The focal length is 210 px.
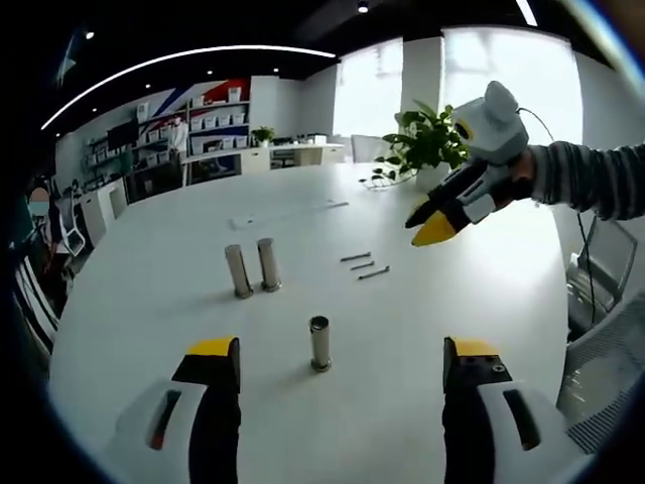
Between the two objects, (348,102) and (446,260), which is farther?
(348,102)

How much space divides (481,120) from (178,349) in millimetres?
376

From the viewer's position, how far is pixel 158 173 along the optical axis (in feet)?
11.278

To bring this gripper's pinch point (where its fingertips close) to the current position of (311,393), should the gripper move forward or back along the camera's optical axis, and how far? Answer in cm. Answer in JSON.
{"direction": "forward", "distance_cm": 3.1}

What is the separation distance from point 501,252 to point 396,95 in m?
3.294

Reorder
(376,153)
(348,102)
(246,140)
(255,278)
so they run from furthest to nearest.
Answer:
(246,140) > (348,102) > (376,153) > (255,278)

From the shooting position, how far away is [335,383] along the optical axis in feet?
0.512

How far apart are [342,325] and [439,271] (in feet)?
0.609

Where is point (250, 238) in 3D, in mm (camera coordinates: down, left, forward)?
(-14, 156, 370)

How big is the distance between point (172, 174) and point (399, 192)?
5.121 meters

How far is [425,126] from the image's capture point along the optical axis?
0.668 metres

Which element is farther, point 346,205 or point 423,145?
point 423,145

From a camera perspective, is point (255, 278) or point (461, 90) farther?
point (461, 90)

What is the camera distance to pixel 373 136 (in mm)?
1630

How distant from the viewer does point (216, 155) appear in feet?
8.165

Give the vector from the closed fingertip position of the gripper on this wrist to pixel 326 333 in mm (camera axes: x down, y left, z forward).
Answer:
(3, 10, 27)

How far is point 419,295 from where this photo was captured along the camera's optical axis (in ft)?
0.848

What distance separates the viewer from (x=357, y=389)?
15.1cm

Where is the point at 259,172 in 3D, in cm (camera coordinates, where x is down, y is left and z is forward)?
(-34.5, 36.1, 92.5)

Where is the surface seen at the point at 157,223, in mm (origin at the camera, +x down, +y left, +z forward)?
(-61, 478, 424)

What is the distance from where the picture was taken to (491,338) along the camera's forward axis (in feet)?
0.613

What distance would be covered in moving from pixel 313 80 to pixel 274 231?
215.54 inches

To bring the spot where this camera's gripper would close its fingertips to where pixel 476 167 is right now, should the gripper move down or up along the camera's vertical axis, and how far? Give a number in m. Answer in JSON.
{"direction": "up", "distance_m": 0.146}

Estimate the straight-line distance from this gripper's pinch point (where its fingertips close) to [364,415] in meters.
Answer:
0.080

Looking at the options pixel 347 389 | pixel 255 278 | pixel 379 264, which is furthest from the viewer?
pixel 379 264

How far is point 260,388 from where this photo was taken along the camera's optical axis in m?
0.145
